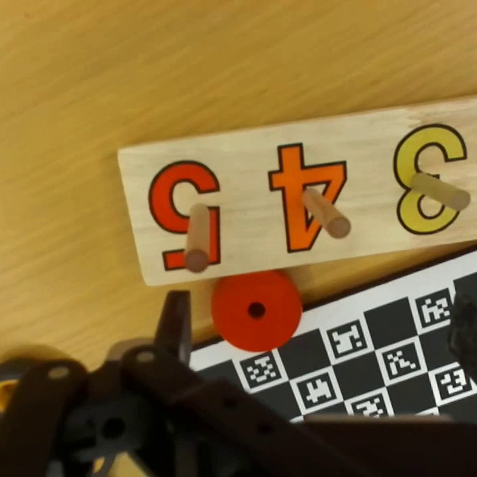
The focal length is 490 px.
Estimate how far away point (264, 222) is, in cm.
18.0
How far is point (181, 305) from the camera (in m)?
0.14
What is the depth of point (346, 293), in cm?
20.8
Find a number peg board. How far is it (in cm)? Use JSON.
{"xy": [373, 185], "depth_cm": 17.8}
